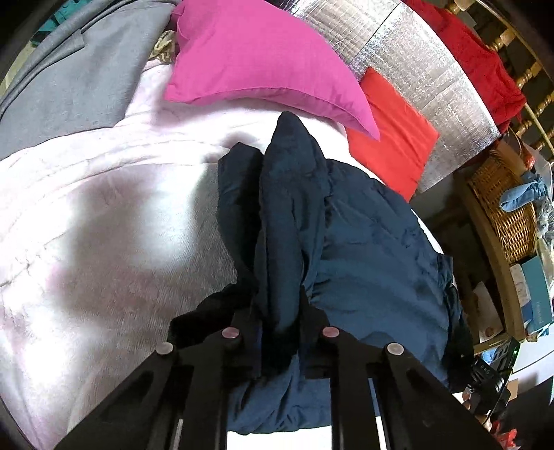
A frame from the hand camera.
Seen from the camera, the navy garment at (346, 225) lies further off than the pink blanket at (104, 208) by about 7.6 centimetres.
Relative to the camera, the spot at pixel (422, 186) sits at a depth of 79.1 centimetres.
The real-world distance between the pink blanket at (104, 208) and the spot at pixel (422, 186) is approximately 107.4 centimetres.
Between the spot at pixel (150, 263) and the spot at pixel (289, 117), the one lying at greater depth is the spot at pixel (289, 117).
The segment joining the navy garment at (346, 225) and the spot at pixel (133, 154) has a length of 23.9 centimetres.
